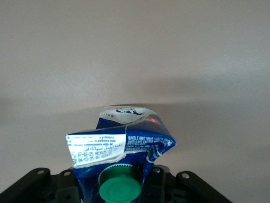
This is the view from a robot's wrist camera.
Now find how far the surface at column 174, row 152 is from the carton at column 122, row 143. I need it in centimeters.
23.2
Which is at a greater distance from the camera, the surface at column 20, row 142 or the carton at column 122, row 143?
surface at column 20, row 142
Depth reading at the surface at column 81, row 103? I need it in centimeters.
30.1
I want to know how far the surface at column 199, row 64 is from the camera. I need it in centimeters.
29.2
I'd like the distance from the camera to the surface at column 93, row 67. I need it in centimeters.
29.3
